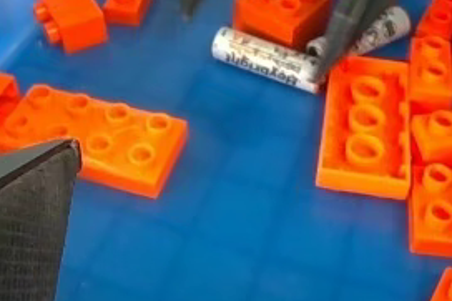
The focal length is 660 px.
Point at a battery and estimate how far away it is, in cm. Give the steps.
Position in the image: (240, 50)
Endpoints: (213, 40), (313, 75)
Apparent span = sqrt((313 - 213)^2 + (75 - 40)^2) = 106 px
Actual span: about 4.3 cm
Distance from the camera = focal length * actual span / apparent span = 660 * 4.3 / 106 = 26.8 cm
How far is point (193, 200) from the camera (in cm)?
21.5
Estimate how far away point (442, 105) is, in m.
0.233
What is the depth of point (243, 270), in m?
0.199
